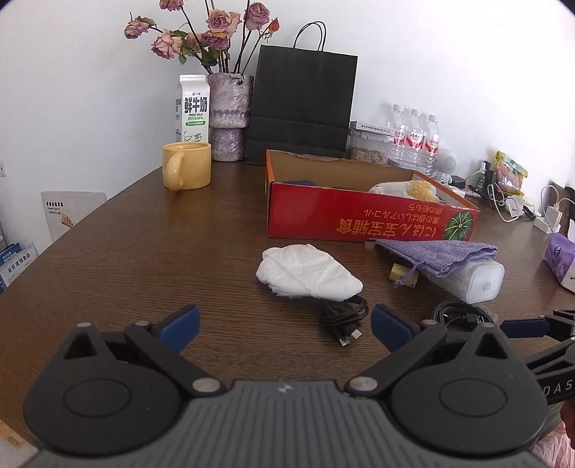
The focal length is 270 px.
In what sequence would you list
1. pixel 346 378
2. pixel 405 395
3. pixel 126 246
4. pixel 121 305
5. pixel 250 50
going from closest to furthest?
pixel 405 395 < pixel 346 378 < pixel 121 305 < pixel 126 246 < pixel 250 50

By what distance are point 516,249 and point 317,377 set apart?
1.710 ft

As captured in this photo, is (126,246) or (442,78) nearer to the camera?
(126,246)

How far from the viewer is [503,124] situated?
0.685 m

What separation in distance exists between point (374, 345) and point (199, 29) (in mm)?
877

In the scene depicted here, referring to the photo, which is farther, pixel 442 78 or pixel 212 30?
pixel 442 78

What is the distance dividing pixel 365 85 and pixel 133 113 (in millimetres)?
736

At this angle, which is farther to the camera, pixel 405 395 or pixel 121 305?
pixel 121 305

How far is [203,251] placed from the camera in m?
0.292

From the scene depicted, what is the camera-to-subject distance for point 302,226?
32.7cm

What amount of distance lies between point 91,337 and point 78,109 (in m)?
1.054

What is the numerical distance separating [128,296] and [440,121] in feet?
3.046

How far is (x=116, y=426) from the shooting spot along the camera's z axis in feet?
0.122

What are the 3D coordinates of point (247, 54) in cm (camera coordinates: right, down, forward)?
(-10.8, -52.7, 62.3)

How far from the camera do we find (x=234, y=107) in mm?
612

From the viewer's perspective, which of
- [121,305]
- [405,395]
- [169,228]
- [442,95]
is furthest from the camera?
[442,95]

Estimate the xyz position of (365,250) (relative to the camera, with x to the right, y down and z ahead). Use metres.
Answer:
(0.101, 0.013, 0.331)

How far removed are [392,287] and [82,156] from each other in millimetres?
1073

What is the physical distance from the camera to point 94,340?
0.224ft

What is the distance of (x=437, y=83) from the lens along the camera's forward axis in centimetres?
65.2

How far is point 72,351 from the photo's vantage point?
63mm

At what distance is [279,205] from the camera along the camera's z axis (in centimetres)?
30.9

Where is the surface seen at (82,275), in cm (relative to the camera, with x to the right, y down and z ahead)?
(-21.5, 3.7, 22.2)
